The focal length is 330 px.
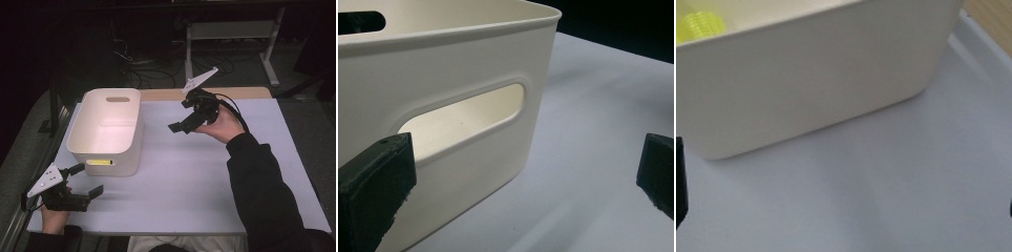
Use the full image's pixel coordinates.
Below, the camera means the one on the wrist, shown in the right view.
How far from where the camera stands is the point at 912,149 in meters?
0.311

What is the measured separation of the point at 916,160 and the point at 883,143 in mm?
32

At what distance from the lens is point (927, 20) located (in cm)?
23.7

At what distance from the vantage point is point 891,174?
0.297m

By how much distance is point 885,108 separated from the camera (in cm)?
33.5

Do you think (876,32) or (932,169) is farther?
(932,169)

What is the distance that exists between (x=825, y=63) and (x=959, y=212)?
16.4cm

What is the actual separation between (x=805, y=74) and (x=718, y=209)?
13.9cm

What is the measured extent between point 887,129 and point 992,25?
226 mm

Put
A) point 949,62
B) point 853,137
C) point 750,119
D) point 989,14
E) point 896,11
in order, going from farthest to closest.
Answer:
point 989,14
point 949,62
point 853,137
point 750,119
point 896,11

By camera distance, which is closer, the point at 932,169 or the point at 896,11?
the point at 896,11

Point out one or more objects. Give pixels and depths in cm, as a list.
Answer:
- bin [797, 83]: 23.7 cm

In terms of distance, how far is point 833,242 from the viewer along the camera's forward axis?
26.4 cm

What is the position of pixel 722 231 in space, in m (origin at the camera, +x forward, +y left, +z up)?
(0.264, 0.099, -0.086)

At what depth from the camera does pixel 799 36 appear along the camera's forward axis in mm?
197

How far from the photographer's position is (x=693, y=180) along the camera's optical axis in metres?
0.287

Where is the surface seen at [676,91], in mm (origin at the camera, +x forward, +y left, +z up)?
(198, 104, 21)

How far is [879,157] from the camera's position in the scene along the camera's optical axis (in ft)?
1.003
